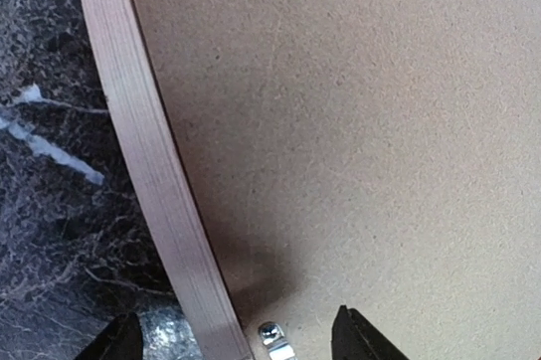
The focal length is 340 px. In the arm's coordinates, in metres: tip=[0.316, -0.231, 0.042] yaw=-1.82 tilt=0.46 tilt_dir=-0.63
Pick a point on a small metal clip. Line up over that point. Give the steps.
Small metal clip: at (270, 332)
Where the gripper would land: (227, 303)
Offset right in the image ≈ 0.018 m
Offset up in the image ≈ -0.017 m
Image right, in the arm's axes = (cos(yaw), sin(yaw)) = (cos(-1.82), sin(-1.82)) = (-0.247, -0.969)
Image up, in the arm's axes = (-sin(yaw), cos(yaw)) = (0.969, -0.247)
Move = offset right * image right + offset up * image up = 0.018 * (-0.247, -0.969) + (-0.017) * (0.969, -0.247) = (-0.021, -0.013) m
Goal = tip + move = (0.316, -0.231) + (-0.021, -0.013) = (0.295, -0.244) m
Length of the move = sqrt((-0.021)^2 + (-0.013)^2) = 0.025 m
Lined up to begin with (within 0.02 m)? 0.025 >= 0.02, so no
